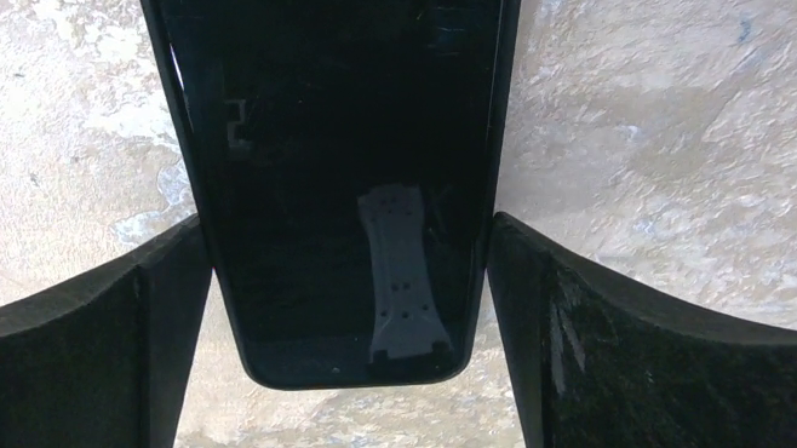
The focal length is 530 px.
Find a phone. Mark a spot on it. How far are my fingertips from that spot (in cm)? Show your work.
Where the fingertips would meet: at (348, 222), depth: about 15.0 cm
Phone: at (331, 1), depth: about 10.7 cm
Ahead = object depth - fingertip depth = 10.7 - 15.0 = -4.3 cm
Right of the fingertips: about -0.3 cm
Down from the fingertips: about -4.9 cm
Total distance = sqrt(ahead^2 + right^2 + down^2) = sqrt((-4.3)^2 + (-0.3)^2 + (-4.9)^2) = 6.5 cm
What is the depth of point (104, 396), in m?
0.082
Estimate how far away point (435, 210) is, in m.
0.137
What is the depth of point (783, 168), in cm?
14.5
